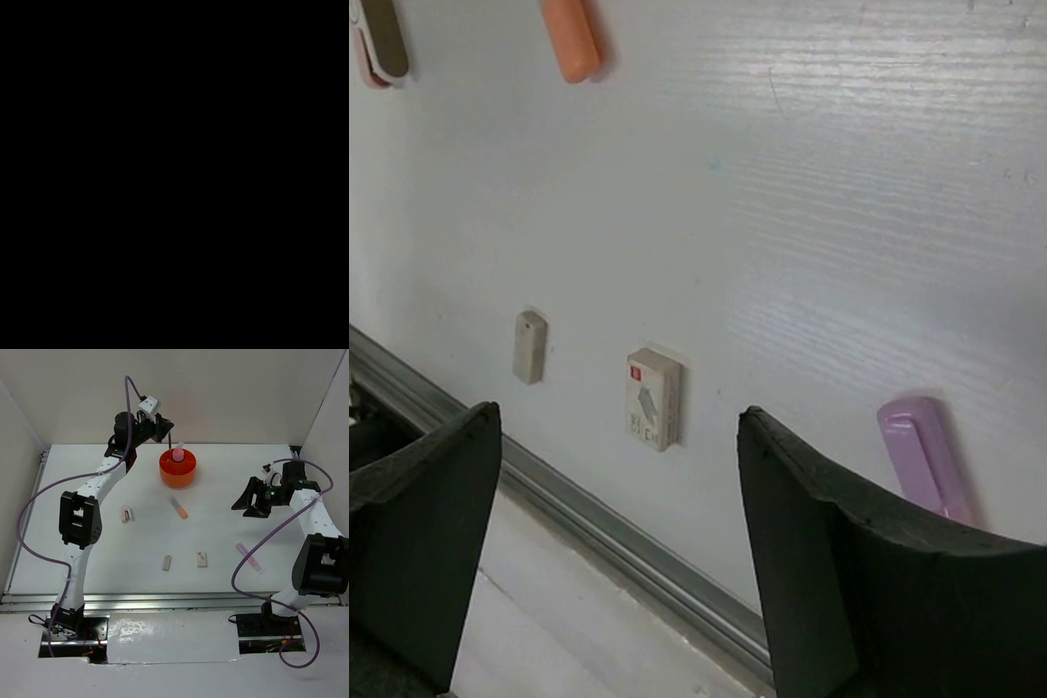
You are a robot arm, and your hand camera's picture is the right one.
Q: remaining end effector advance to the white eraser at (654, 399) in cm? Digits only.
A: 11.5
Q: Tell me how much farther the gripper must advance to line up with the marker at (569, 26). Answer in cm. Digits only.
A: 23.3
Q: Horizontal alignment with the white eraser at (654, 399) requires moving which way, left or right?
A: right
